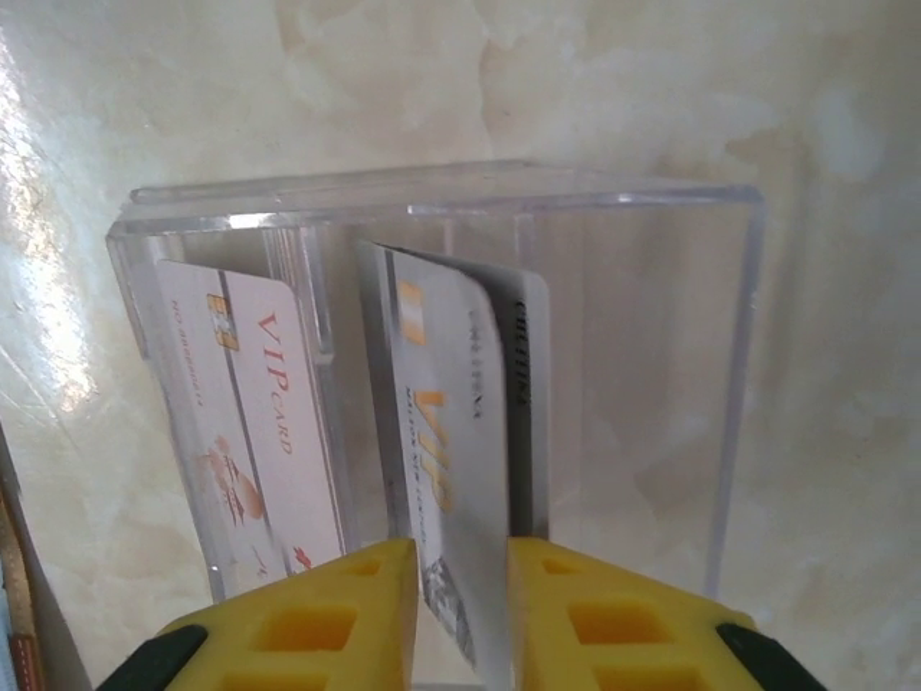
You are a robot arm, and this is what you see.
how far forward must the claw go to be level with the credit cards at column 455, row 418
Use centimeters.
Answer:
I'd say 1.5 cm.
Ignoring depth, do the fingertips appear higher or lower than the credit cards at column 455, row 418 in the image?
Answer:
In the image, the fingertips appear lower than the credit cards at column 455, row 418.
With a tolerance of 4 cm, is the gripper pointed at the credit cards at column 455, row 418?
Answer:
Yes.
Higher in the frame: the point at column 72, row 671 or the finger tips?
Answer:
In the frame, the finger tips appear higher than the point at column 72, row 671.
